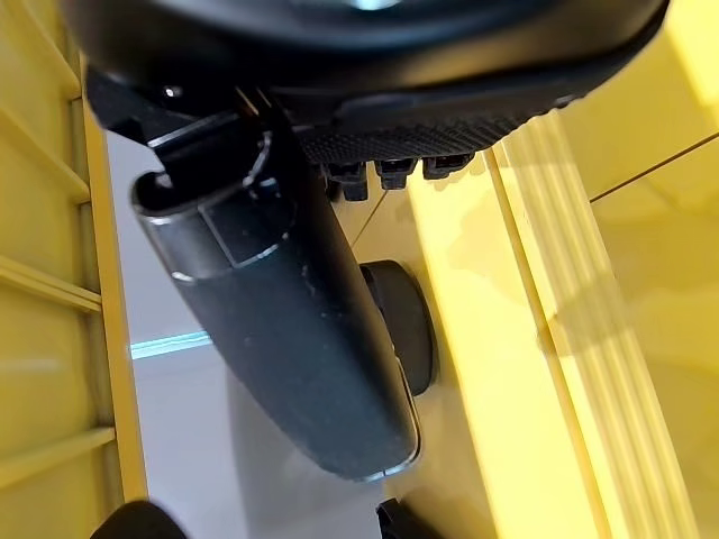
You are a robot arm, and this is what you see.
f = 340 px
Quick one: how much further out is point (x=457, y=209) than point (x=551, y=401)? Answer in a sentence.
Point (x=457, y=209) sits 2.6 cm further back.
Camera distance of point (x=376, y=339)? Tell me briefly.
Depth: 7.5 cm.
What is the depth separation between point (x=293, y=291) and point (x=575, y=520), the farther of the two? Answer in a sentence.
It's 8.2 cm deeper.
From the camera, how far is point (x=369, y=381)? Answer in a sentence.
The depth is 7.1 cm.
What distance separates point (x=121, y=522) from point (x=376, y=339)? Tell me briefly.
Approximately 13.3 cm.
